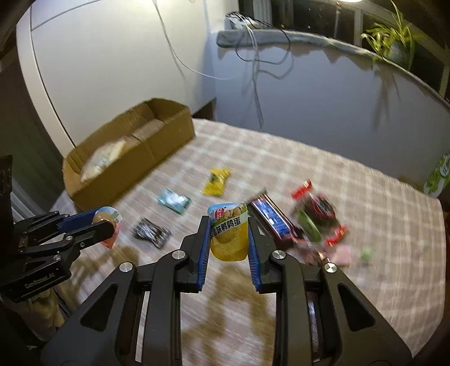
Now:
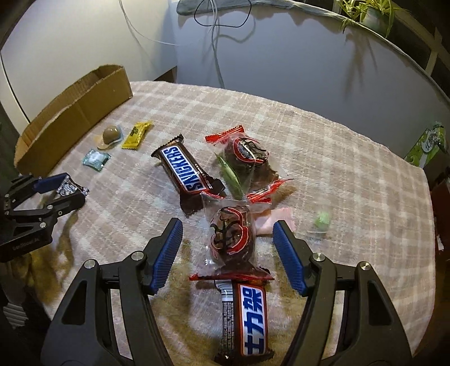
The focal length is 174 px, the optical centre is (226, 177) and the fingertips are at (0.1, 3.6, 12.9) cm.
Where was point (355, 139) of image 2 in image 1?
[388, 183]
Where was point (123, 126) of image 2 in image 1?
[195, 170]
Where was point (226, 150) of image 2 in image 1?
[306, 205]
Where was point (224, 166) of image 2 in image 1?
[306, 219]
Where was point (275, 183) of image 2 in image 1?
[340, 231]
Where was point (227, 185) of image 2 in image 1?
[305, 232]
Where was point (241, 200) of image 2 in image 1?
[316, 243]
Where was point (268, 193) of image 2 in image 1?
[337, 238]
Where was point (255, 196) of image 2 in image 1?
[330, 242]
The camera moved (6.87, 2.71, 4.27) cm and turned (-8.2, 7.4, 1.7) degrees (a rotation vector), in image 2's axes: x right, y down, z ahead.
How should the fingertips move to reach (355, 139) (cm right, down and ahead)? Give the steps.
Same point in image 1: (388, 183)
Lens distortion: too large to triangulate
Depth by eye: about 19.9 cm
Right of the camera: about 19.2 cm
Down from the camera: about -5.6 cm
Offset = (right, down, depth) - fingertips = (19.2, -5.6, 19.9) - (0.1, 3.6, 12.9) = (19.1, -9.2, 7.0) cm
Between the fingers? no
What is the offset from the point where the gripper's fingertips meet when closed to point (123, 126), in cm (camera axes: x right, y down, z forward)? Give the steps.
Same point in image 1: (195, 170)
Lens distortion: too large to triangulate
Depth by eye: about 21.3 cm
Right of the camera: about -15.1 cm
Down from the camera: about -7.4 cm
Offset = (right, down, depth) - fingertips = (-15.1, -7.4, 21.3) - (0.1, 3.6, 12.9) = (-15.2, -11.0, 8.4) cm
Between the fingers? no
